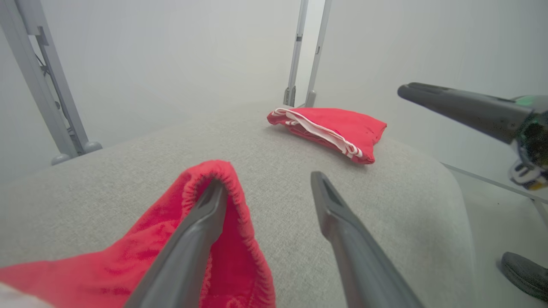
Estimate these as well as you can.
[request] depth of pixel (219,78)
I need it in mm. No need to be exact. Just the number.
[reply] 771
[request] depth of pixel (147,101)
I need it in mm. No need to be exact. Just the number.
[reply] 596
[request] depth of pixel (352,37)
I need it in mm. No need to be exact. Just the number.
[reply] 787
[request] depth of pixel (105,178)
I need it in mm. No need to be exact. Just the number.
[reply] 245
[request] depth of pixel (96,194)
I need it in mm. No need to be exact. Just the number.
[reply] 224
